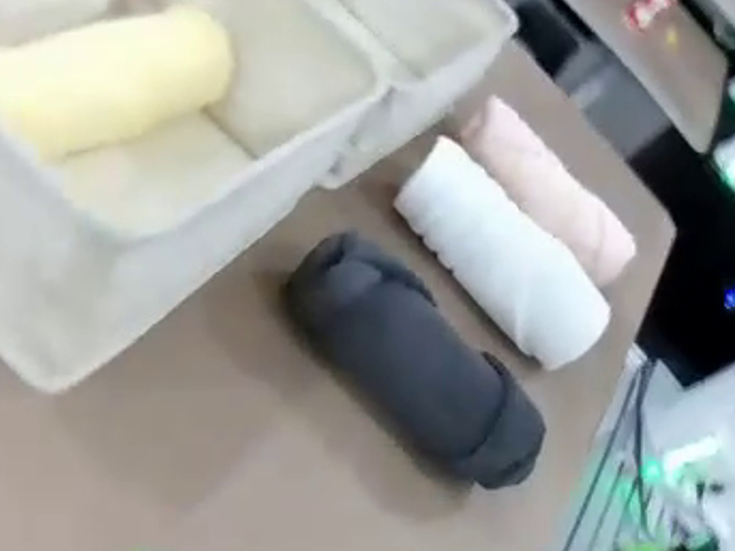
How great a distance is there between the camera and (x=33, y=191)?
317mm

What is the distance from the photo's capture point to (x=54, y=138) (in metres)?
0.436

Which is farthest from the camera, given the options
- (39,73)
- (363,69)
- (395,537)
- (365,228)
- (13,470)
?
(365,228)

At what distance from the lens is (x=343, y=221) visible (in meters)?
0.628

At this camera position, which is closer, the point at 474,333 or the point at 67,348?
the point at 67,348

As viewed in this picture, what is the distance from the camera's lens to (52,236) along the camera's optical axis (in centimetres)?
32.8

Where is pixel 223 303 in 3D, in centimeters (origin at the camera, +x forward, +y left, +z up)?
(50.7, 9.5, -1.8)

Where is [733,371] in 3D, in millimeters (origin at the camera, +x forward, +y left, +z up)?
(931, -478, -118)

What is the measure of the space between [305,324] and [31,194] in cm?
24.0

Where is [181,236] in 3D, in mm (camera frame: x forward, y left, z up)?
(361, 88, 19)

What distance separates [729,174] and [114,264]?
1.858m

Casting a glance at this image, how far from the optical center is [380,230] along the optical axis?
649 mm

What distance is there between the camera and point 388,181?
2.275 ft

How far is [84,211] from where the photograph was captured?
310 mm

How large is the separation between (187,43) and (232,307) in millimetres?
187

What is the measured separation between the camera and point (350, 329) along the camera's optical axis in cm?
49.6

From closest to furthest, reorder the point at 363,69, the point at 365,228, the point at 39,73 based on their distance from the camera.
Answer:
the point at 39,73
the point at 363,69
the point at 365,228

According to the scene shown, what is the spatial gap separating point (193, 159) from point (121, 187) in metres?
0.071

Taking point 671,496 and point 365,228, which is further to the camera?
point 671,496

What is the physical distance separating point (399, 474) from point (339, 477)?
0.166 ft

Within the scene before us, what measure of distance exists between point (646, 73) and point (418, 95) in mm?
1442

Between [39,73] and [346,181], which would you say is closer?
[39,73]

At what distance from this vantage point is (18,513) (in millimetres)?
349
